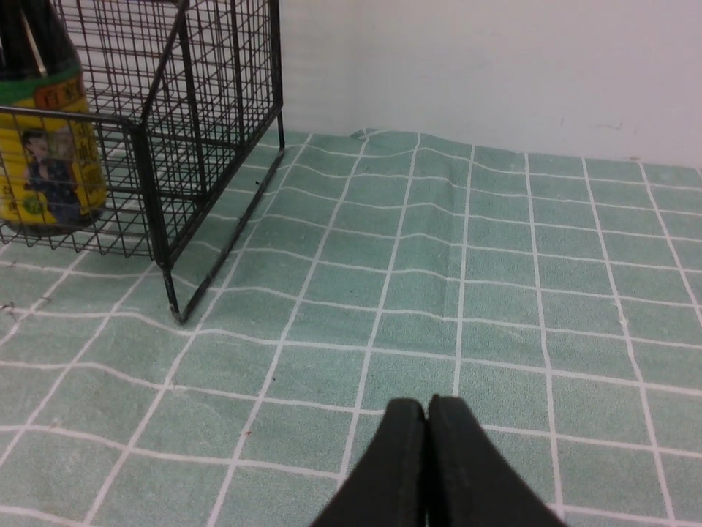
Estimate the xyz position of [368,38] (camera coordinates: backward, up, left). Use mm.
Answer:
(-536, 180, -15)

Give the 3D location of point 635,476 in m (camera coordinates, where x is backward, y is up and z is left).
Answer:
(-0.293, -0.097, -0.129)

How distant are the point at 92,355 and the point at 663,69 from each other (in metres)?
0.459

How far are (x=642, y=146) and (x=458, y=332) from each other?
11.68 inches

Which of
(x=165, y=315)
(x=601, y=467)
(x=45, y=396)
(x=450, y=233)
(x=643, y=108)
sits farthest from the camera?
(x=643, y=108)

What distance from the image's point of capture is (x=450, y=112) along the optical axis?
561mm

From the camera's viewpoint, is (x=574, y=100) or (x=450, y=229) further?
(x=574, y=100)

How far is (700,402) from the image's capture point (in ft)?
1.085

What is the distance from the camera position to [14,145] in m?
0.342

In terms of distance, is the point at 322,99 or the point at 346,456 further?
the point at 322,99

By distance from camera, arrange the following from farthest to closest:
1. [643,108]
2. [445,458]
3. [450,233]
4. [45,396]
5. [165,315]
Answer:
1. [643,108]
2. [450,233]
3. [165,315]
4. [45,396]
5. [445,458]

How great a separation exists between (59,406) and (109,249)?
129mm

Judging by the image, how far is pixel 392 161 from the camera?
0.549 metres

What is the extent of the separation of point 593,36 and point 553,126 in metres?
0.079

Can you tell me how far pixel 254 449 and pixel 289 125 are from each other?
13.88 inches

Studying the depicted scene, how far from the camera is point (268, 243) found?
0.448m

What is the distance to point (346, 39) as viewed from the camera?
538 millimetres

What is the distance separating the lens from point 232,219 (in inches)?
18.48

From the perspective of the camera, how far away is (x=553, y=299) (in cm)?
40.2

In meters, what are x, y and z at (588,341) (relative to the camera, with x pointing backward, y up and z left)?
(-0.370, -0.045, -0.136)

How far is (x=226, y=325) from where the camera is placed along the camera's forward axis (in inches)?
14.91

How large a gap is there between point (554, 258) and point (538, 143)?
16.3cm

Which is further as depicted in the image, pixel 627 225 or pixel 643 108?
pixel 643 108
